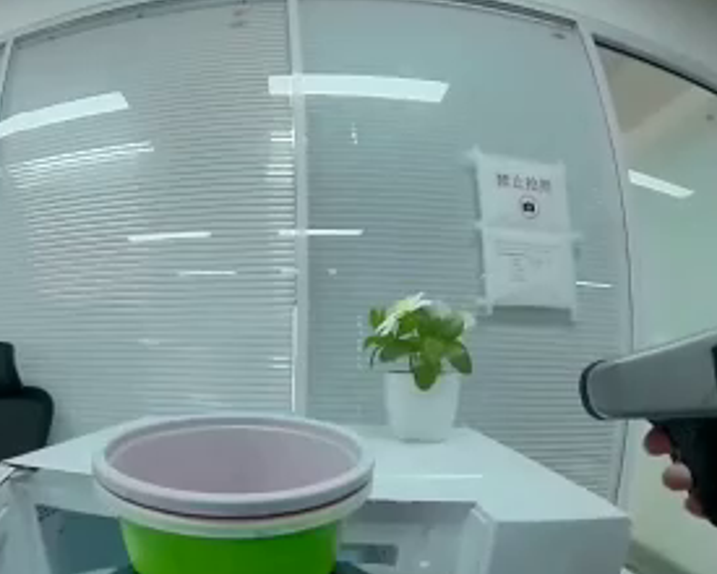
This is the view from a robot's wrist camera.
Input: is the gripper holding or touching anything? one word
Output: Unclear
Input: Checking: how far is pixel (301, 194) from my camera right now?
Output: From the viewpoint of this photo, pixel (301, 194) is 4.0 feet away.
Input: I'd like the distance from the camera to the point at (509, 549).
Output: The distance from the camera to the point at (509, 549) is 0.7 feet.
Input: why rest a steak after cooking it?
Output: So it keeps more of its juices
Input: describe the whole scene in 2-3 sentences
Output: It's an indoor, office-like space with a glass partition, horizontal blinds and ceiling light reflections. A white-potted plant with green leaves and white flowers sits on a white surface, with a round pale and green tub in front. A hand holding a grey and black device comes in from the right, and part of a black chair shows at the left edge.
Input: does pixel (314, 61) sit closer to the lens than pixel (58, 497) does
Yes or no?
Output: no
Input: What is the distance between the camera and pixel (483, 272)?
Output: Pixel (483, 272) sits 4.2 feet from the camera.
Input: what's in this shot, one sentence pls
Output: A round tub with a pale rim and green lower part sits in front of a white surface with a potted plant, with a glass partition and blinds behind.
